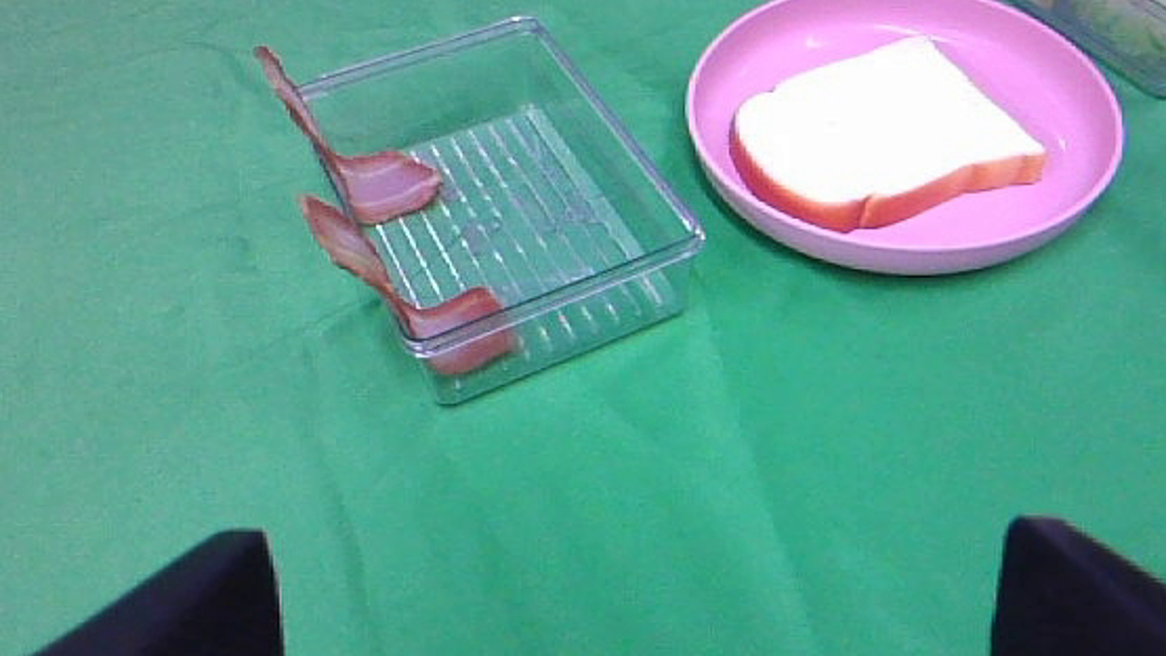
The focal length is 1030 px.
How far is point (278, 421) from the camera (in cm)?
43.9
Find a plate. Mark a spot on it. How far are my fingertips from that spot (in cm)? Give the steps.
Where the fingertips would meet: pixel (633, 596), depth ≈ 12.1 cm
Plate: pixel (1043, 80), depth ≈ 54.7 cm
Ahead = object depth − fingertip depth = 54.7 − 12.1 = 42.6 cm
Right of the fingertips ≈ 21.4 cm
Down from the fingertips ≈ -15.9 cm
Distance = √(ahead² + right² + down²) = √(42.6² + 21.4² + (-15.9)²) = 50.3 cm
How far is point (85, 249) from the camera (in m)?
0.511
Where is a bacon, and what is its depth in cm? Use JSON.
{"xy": [383, 186], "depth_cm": 52.7}
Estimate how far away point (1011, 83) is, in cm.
55.4
